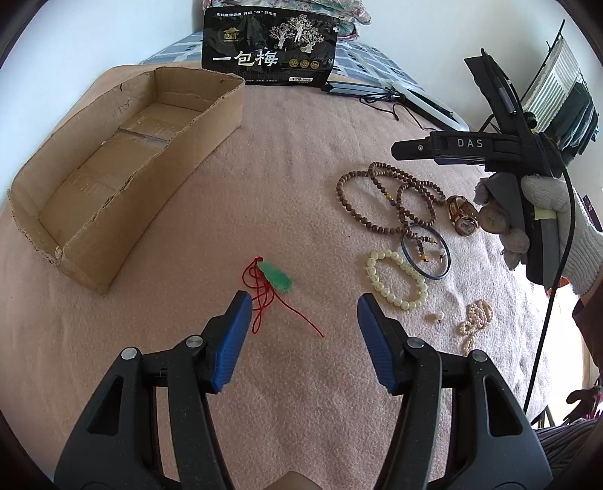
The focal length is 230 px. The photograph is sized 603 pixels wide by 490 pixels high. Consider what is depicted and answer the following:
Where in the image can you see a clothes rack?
(557, 93)

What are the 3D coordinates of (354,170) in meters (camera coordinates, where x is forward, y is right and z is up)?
(0.263, 0.062, 0.080)

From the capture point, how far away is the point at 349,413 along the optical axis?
0.427ft

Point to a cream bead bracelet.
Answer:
(395,280)

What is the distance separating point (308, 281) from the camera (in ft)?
0.58

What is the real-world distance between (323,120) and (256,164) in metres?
0.15

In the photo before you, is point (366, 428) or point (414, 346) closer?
point (414, 346)

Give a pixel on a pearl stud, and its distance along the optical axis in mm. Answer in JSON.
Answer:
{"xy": [438, 315], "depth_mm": 182}

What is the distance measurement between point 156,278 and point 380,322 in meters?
0.16

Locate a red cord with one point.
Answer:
(272, 290)

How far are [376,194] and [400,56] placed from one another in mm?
1655

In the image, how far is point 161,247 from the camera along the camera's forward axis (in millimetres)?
164

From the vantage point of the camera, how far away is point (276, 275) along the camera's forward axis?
0.17m

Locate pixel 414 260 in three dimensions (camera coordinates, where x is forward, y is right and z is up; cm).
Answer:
(21.3, 11.2, -2.3)

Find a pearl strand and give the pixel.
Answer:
(477, 314)

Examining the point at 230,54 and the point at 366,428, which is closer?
the point at 366,428

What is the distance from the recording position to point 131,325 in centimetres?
12.8

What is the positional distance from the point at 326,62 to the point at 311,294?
40.2 centimetres

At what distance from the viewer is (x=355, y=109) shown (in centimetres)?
36.2

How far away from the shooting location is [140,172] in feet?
0.40

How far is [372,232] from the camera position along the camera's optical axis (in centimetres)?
21.8

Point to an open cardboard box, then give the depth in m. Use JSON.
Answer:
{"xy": [123, 165], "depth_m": 0.188}

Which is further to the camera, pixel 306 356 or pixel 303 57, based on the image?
pixel 303 57
